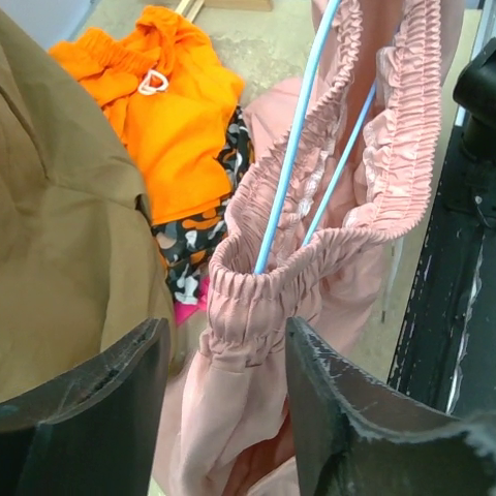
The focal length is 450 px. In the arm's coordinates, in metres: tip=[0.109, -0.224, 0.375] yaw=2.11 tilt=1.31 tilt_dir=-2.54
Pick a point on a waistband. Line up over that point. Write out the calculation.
Waistband: at (260, 282)
Where the gripper would land: (239, 342)
Error right in the image ≈ 0.010 m
Error up in the image ≈ 0.019 m
Image right, in the arm's axes = (cos(yaw), sin(yaw)) = (cos(2.11), sin(2.11)) = (-0.513, 0.858)
Image up, in the arm's axes = (-sin(yaw), cos(yaw)) = (-0.858, -0.513)
Move = error right × image right + error up × image up = 0.010 × (-0.513, 0.858) + 0.019 × (-0.858, -0.513) = (-0.021, -0.001) m
New position = tip + move = (0.109, -0.224) + (-0.021, -0.001) = (0.088, -0.225) m
Distance to move = √((-0.021)² + (-0.001)²) = 0.021 m
Lined up before moving (within 0.02 m)? 0.021 ≥ 0.02, so no
